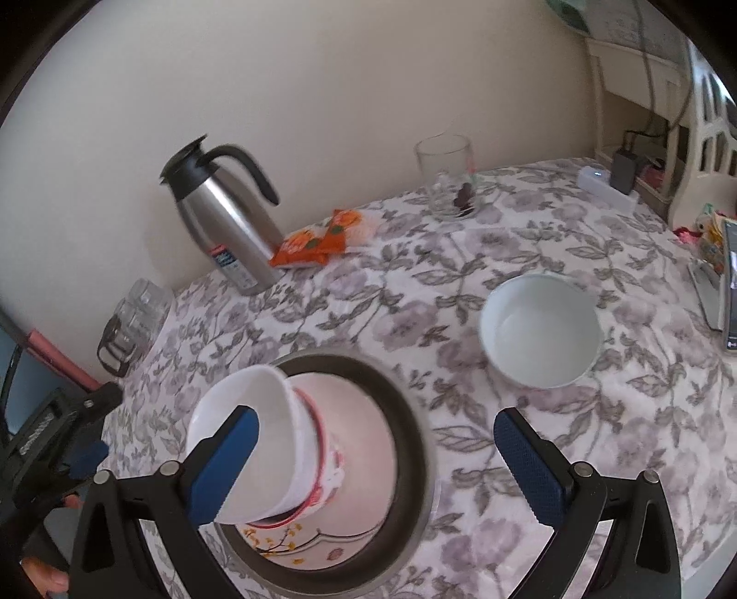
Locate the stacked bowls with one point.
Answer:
[278,455]

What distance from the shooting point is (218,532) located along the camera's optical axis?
18.8cm

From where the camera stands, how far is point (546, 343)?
239mm

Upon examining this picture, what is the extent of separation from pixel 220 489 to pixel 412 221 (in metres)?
0.43

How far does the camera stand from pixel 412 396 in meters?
0.21

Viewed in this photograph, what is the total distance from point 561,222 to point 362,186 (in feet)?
1.18

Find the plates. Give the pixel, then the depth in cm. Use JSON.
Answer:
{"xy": [365, 415], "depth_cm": 21.8}

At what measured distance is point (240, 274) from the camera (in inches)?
16.60

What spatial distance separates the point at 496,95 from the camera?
353 millimetres

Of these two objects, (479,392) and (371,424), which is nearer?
(371,424)

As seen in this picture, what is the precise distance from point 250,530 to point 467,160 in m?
0.49

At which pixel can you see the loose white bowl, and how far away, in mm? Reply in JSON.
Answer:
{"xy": [539, 329], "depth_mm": 243}

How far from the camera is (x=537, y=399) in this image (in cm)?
22.4

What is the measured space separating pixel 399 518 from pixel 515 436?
12.2 cm

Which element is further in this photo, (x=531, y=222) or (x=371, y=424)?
(x=531, y=222)

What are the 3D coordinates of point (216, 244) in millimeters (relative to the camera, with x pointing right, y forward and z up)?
(-239, 371, 122)

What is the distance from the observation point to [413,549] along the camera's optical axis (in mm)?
142

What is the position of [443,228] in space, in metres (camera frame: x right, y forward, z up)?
(0.102, 0.391, 0.141)

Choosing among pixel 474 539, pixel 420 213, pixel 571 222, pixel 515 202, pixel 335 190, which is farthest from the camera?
pixel 335 190

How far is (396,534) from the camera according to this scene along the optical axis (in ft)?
0.50
